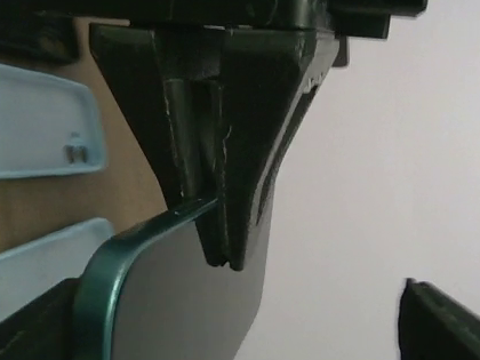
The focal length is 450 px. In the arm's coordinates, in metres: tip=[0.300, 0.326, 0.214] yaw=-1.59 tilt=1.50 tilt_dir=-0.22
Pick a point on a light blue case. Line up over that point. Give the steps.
Light blue case: at (0, 120)
Where the gripper would land: (164, 327)
Offset right in the picture ≈ 0.014 m, after correcting for the viewing angle (in raw pixels, the point is left of the landing spot)
Offset up in the picture ≈ 0.187 m
Picture right, in the arm's axes = (cos(yaw), sin(yaw)) = (cos(-1.59), sin(-1.59)) = (-0.019, -1.000)
Picture up, in the arm's axes = (-sin(yaw), cos(yaw)) = (1.000, -0.019)
Move = offset right × picture right + offset up × picture up = 0.014 × (-0.019, -1.000) + 0.187 × (1.000, -0.019) = (0.187, -0.018) m
New position = tip + move = (0.300, 0.326) + (0.187, -0.018) = (0.487, 0.308) m
Length of the move = √(0.187² + (-0.018)²) = 0.188 m
Lined up before the move (within 0.02 m)? 0.188 ≥ 0.02, so no
